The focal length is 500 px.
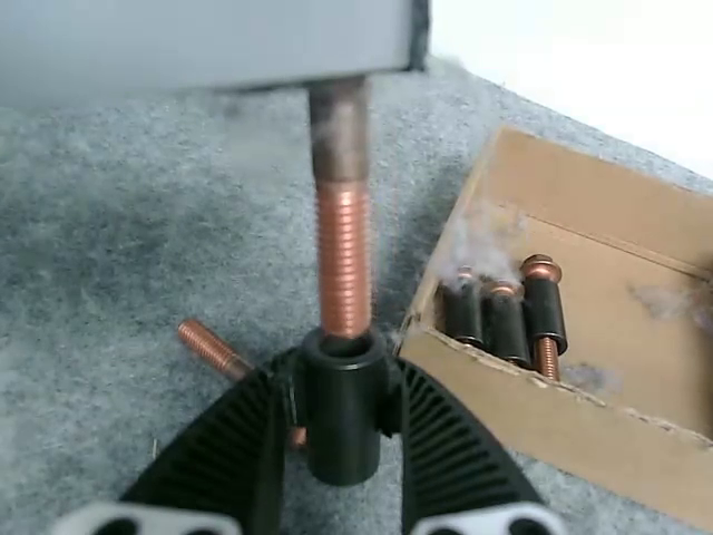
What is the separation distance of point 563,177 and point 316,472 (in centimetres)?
22.4

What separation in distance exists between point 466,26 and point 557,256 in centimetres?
25.1

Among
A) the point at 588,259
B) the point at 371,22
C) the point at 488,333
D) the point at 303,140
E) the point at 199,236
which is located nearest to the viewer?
the point at 371,22

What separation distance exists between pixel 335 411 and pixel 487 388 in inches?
3.26

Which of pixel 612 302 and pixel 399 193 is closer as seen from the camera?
pixel 612 302

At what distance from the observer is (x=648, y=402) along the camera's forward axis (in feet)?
0.73

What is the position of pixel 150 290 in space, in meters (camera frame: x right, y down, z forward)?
(-0.095, 0.010, 0.218)

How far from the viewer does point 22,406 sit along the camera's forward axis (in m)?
0.17

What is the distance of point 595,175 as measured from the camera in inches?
10.77

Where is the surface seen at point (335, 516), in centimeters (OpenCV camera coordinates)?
(-1.1, 8.3, 16.8)

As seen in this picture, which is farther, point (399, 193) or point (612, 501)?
point (399, 193)

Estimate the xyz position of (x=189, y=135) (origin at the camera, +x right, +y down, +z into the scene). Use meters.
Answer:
(-0.108, -0.080, 0.304)

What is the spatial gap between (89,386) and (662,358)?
0.25 m

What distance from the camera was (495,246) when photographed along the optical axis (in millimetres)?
278

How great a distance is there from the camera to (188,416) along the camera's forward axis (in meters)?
0.18

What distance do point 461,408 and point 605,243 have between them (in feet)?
0.77

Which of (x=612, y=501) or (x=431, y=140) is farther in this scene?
(x=431, y=140)

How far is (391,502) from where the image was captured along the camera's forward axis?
0.17 metres

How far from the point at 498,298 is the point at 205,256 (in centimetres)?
13.8

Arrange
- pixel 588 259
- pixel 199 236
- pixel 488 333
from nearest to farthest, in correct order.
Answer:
pixel 488 333
pixel 199 236
pixel 588 259

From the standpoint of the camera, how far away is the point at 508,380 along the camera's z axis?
167 mm

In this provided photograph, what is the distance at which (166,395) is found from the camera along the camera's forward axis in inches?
7.33

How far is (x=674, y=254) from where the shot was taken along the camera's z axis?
11.31 inches
